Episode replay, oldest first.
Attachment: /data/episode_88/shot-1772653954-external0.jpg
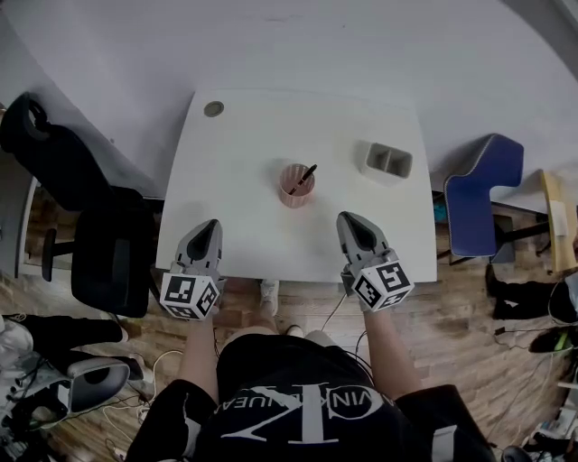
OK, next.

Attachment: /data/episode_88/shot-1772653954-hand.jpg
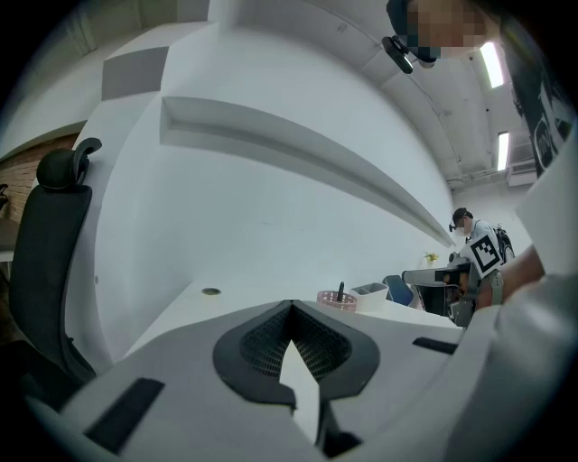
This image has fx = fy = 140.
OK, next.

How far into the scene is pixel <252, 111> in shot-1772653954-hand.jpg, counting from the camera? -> Pixel <252, 111> in shot-1772653954-hand.jpg sits about 45.9 cm away.
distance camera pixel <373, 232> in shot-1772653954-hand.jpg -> The camera is 88.7 cm from pixel <373, 232> in shot-1772653954-hand.jpg.
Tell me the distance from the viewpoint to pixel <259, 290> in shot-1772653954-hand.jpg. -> 53.2 cm from the camera.
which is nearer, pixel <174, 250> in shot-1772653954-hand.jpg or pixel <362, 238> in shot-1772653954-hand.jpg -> That's pixel <174, 250> in shot-1772653954-hand.jpg.
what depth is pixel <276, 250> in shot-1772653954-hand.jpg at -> About 61.8 cm.
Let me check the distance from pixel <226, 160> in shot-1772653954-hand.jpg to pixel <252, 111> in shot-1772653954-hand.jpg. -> They're about 24.8 cm apart.
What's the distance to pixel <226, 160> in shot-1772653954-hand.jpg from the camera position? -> 55.6 cm, roughly.
